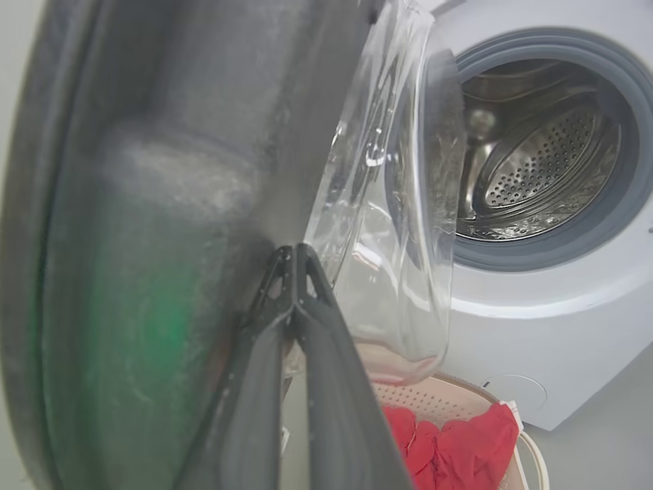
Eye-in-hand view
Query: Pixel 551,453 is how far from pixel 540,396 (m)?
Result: The estimated distance from pixel 551,453 to pixel 540,396 is 0.143 m.
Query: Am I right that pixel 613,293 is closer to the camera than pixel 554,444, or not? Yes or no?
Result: Yes
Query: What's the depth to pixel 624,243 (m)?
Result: Pixel 624,243 lies at roughly 0.490 m from the camera.
